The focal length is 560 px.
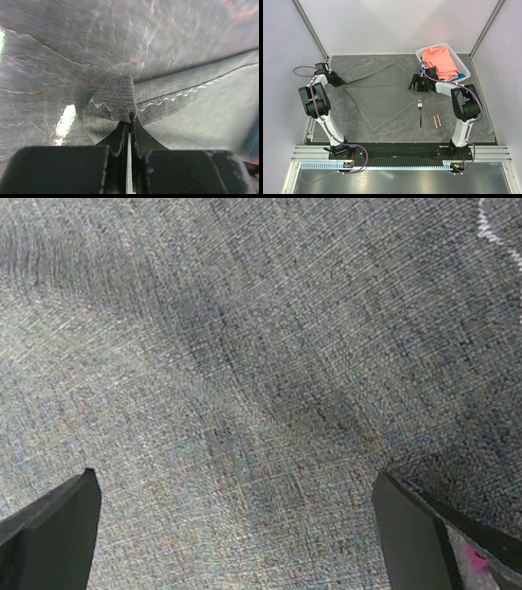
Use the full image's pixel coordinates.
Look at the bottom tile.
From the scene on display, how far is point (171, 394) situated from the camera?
182mm

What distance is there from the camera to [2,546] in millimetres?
93

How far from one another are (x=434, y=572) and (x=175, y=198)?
125 millimetres

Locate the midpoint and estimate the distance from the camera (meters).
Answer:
(235, 481), 0.177 meters

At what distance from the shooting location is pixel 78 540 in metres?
0.128

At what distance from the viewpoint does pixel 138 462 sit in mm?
195

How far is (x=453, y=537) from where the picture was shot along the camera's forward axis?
0.100 m

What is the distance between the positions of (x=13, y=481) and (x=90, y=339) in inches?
3.12

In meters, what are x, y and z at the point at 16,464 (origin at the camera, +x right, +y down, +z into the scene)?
(-0.101, 0.029, 0.228)

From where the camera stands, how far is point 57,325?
0.661 feet

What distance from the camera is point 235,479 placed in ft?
0.579

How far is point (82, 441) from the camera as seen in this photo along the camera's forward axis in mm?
207

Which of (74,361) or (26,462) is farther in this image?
(26,462)

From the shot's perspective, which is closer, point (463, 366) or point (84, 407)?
point (463, 366)

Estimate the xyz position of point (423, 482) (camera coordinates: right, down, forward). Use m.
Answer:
(0.043, 0.023, 0.148)

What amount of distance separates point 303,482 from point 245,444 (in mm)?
22

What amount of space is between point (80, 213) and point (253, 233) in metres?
0.066

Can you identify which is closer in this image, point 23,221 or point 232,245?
point 232,245
